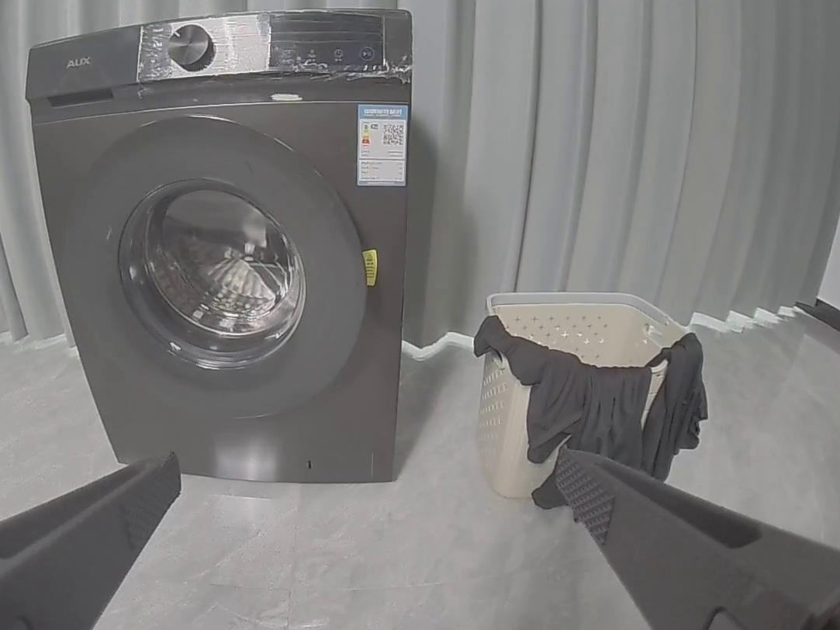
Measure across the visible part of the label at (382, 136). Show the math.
Real size ≈ 11.1 cm
Edge pixels: (381, 185), (383, 104)
Size in the image = sqrt((383 - 381)^2 + (185 - 104)^2) = 81 px
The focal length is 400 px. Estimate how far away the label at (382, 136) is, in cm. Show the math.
Depth = focal length * real size / size in the image = 400 * 11.1 / 81 = 54.8 cm
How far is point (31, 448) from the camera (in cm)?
75.4
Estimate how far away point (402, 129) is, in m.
0.531
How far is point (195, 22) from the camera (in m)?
0.475
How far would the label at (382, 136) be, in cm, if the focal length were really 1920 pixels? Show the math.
Depth = focal length * real size / size in the image = 1920 * 11.1 / 81 = 263.1 cm
